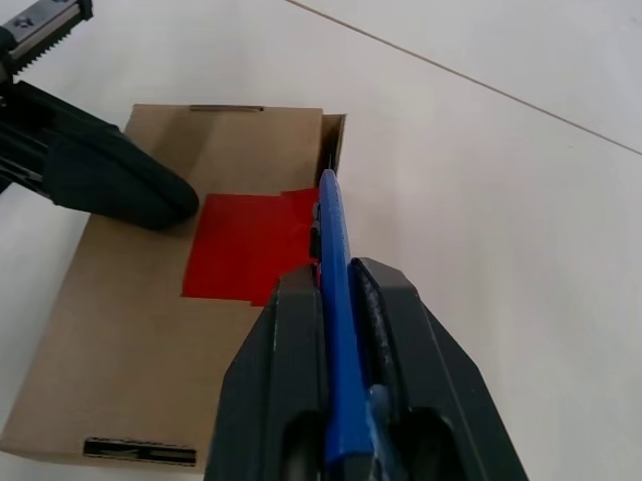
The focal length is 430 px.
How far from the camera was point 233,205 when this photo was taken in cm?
16.6

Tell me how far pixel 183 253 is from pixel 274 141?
6.4 cm

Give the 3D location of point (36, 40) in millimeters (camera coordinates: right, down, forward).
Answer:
(-103, -73, 153)

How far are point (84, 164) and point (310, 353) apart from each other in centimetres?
11.4

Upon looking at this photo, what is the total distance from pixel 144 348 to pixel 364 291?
92mm

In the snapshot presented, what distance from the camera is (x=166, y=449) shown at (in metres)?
0.122

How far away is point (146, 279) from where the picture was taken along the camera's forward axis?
0.151 metres

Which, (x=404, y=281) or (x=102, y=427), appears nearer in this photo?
(x=404, y=281)

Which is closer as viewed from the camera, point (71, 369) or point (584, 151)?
point (71, 369)

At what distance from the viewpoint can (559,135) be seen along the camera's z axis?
0.268 meters

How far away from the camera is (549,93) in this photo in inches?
11.30

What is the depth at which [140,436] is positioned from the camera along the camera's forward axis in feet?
0.407

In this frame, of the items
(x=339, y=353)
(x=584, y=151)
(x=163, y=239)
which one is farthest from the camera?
(x=584, y=151)

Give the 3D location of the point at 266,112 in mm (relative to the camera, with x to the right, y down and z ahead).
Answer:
(-25, -59, 196)

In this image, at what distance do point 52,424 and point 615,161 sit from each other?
0.306 m

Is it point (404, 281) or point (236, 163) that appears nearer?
point (404, 281)

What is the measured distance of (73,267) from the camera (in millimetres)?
155

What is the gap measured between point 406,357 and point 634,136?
28.5 cm

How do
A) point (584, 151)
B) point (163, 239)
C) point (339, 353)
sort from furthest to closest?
point (584, 151)
point (163, 239)
point (339, 353)

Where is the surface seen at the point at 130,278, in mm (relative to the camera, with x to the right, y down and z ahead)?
(-68, 13, 151)

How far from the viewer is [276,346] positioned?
0.211 ft

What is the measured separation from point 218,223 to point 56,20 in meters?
0.098

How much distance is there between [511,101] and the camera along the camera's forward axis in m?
0.284
